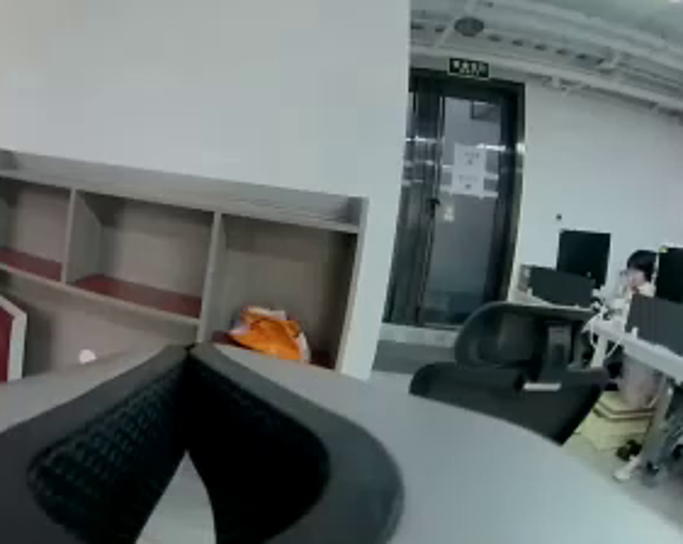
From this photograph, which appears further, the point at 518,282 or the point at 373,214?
the point at 518,282

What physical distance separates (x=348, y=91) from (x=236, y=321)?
21.65 inches

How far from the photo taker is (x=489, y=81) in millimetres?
3665

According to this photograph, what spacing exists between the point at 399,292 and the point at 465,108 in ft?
6.46

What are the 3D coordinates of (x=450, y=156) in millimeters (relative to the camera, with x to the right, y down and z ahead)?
(1146, -1103, 3772)

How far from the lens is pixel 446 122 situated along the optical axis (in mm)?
3702

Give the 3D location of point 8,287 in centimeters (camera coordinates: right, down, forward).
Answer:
(-85.6, 9.8, 72.6)

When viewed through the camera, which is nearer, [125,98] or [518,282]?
[125,98]

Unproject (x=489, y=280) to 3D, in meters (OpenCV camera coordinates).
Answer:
(1.531, 0.121, 4.060)

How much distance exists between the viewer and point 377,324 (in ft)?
2.75

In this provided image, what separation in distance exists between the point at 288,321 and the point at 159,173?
42.0 centimetres

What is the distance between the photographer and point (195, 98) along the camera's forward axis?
0.69 metres

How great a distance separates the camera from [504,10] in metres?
2.28

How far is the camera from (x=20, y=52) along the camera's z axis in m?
0.59

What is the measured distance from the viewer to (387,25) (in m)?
0.72

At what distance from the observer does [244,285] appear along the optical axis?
79.1 centimetres

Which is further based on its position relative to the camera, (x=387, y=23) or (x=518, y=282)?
(x=518, y=282)

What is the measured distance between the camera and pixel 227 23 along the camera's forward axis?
669mm

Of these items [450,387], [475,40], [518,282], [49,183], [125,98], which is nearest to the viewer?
[49,183]

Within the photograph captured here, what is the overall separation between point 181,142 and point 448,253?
3542mm

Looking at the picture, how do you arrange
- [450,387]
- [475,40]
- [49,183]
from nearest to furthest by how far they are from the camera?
1. [49,183]
2. [450,387]
3. [475,40]

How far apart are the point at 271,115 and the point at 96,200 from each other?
438 millimetres

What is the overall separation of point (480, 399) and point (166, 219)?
0.83 meters
